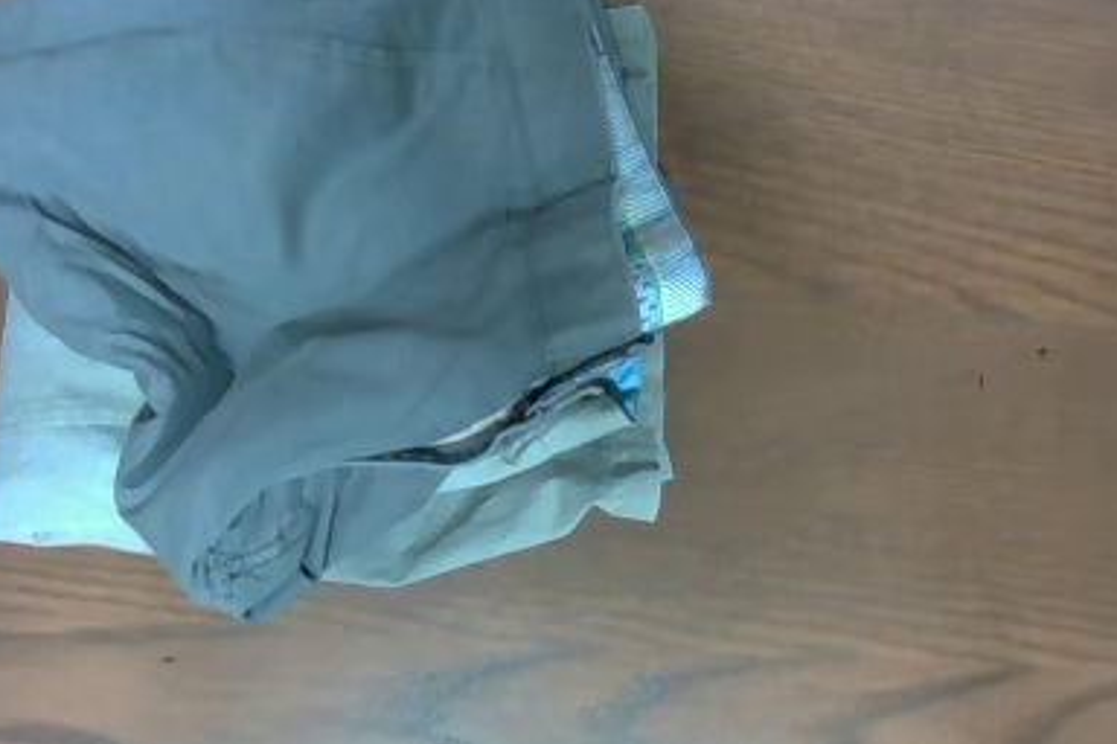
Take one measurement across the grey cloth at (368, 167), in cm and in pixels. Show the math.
Actual size ~ 24.6 cm
Edges: (64, 341), (589, 41)
Size in pixels = sqrt((589 - 64)**2 + (341 - 41)**2) = 605 px
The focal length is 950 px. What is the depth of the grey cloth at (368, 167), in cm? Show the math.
Depth = focal length * actual size / size in pixels = 950 * 24.6 / 605 = 38.6 cm
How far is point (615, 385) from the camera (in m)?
0.428
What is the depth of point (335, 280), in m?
0.418
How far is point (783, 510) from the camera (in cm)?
46.5
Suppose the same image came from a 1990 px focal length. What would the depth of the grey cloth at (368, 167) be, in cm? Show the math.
Depth = focal length * actual size / size in pixels = 1990 * 24.6 / 605 = 80.9 cm
